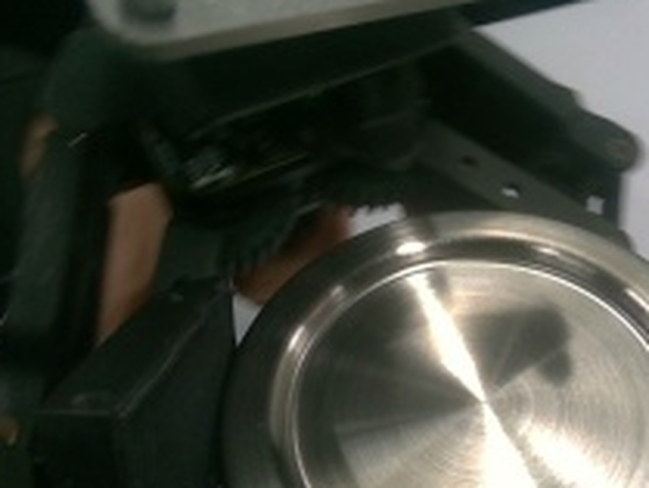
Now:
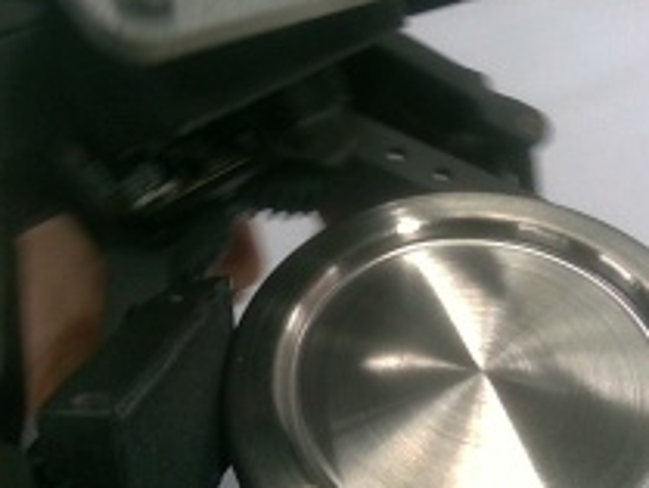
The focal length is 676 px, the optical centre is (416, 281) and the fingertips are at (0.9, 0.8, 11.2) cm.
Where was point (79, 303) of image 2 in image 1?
[152, 266]
